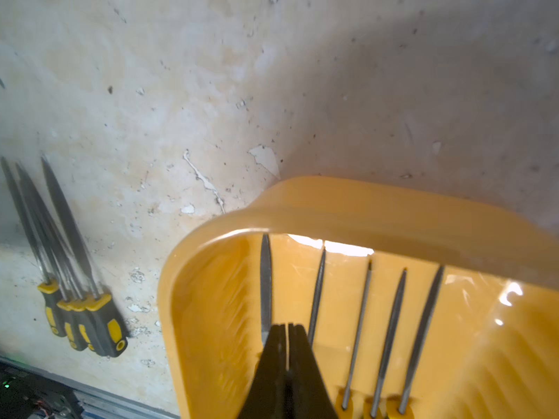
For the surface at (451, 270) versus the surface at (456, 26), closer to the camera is the surface at (456, 26).
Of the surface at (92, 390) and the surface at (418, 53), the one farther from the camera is the surface at (92, 390).
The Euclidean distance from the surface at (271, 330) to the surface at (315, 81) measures 0.099 metres.
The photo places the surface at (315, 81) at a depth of 0.103 metres.
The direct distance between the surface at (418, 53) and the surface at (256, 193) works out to 0.093 metres.
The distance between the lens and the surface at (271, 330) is 0.091 metres.
